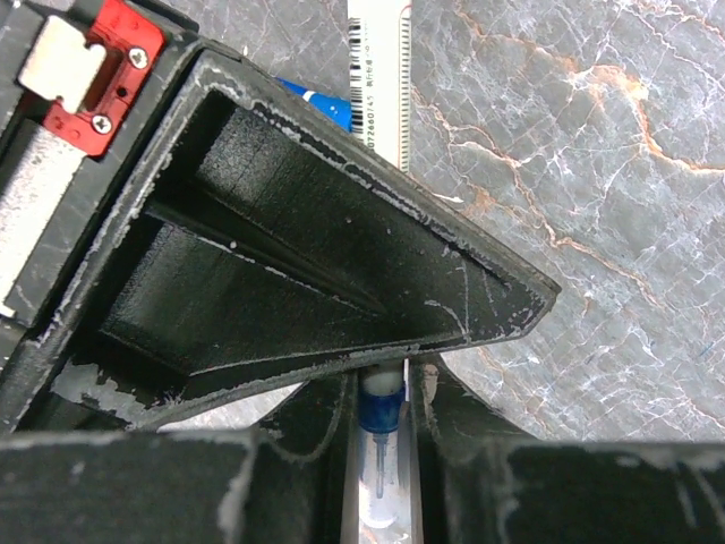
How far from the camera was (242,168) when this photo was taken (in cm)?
8.8

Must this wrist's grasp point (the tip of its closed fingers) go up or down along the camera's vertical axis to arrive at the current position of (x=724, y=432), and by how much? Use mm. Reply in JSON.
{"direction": "down", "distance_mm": 68}

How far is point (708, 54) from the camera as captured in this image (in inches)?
7.53

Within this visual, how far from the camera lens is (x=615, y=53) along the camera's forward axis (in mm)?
209

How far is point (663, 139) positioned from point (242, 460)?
0.239 metres

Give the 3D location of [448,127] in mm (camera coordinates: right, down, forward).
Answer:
(47, -79, 266)

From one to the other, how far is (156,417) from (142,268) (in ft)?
0.092

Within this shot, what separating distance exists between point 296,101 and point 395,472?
3.71 inches

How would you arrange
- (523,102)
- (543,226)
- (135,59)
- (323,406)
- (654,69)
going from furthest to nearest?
(543,226), (523,102), (654,69), (323,406), (135,59)

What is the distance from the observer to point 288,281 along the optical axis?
0.095m

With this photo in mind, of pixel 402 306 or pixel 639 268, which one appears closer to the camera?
pixel 402 306

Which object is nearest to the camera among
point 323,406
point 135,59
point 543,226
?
point 135,59

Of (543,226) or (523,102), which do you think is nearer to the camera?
(523,102)

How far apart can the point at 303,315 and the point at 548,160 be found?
0.630 feet

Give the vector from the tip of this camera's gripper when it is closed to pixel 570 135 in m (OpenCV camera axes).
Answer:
(0.094, -0.086, 0.084)

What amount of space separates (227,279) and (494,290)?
2.10 inches

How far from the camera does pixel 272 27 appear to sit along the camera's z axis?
30.1 centimetres

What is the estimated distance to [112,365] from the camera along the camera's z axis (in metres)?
0.092

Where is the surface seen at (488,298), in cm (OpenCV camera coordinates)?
(2.7, 0.6, 10.1)

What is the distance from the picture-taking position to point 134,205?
7.3 centimetres

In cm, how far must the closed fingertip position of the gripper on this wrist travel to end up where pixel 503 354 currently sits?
18.3

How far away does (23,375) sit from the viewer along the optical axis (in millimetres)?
80

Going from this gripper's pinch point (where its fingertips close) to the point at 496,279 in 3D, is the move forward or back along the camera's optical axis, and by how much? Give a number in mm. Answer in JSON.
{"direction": "back", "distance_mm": 49}

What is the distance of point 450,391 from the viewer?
0.301ft

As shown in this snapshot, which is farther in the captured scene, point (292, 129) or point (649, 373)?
point (649, 373)

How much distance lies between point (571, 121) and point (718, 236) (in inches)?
3.41

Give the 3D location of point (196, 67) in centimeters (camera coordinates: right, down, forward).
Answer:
(-2.2, -2.8, 6.8)
